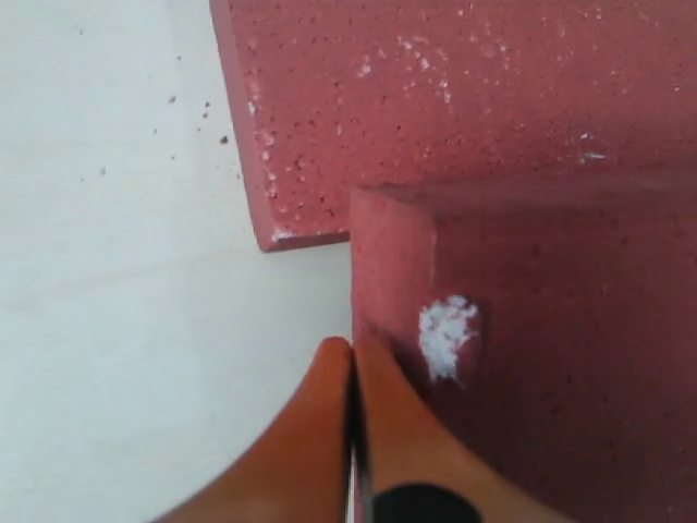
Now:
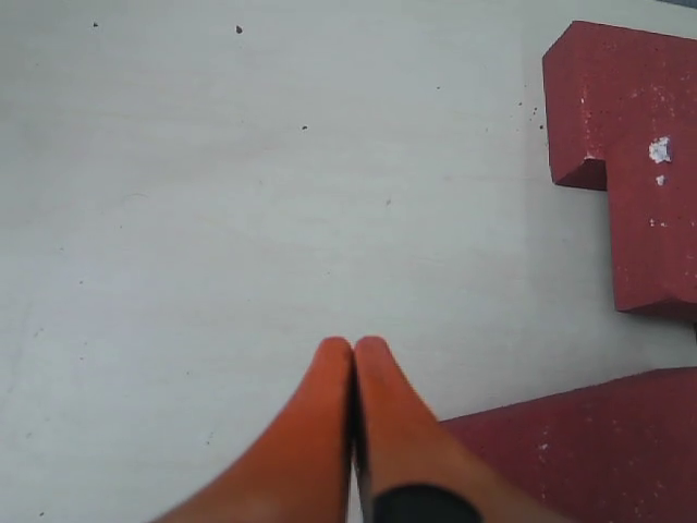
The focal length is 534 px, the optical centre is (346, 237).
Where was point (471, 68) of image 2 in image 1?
[48, 33]
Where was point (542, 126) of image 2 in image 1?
[227, 141]
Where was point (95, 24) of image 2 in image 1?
out of view
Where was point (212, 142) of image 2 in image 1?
out of view
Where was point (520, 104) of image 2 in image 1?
[173, 96]
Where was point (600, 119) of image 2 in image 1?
[297, 140]
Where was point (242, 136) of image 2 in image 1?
out of view
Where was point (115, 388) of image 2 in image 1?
out of view
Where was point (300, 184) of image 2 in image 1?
out of view
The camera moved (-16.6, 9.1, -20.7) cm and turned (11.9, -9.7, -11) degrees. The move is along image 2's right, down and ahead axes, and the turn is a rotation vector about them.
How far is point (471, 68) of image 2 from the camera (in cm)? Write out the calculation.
Same point in image 1: (48, 33)
Lens distortion: small
Corrected for the turn = (48, 33) rotated by (-11.9, 9.7, 11) degrees = (199, 123)
Shift in x = 199 - 471 = -272 px
Pixels from centre = 199 - 346 = -147 px
Depth = (focal length * move right - pixels from centre * move ahead) / shift = (534 * (-16.6) - (-147) * (-20.7)) / (-272) = (-8864.4 - 3042.9) / (-272) = -11907.3 / (-272) = 43.8 cm
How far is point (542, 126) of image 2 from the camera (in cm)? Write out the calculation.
Same point in image 1: (227, 141)
Lens distortion: small
Corrected for the turn = (227, 141) rotated by (-11.9, 9.7, 11) degrees = (330, 242)
Shift in x = 330 - 542 = -212 px
Pixels from centre = 330 - 346 = -16 px
Depth = (focal length * move right - pixels from centre * move ahead) / shift = (534 * (-16.6) - (-16) * (-20.7)) / (-212) = (-8864.4 - 331.2) / (-212) = -9195.6 / (-212) = 43.4 cm
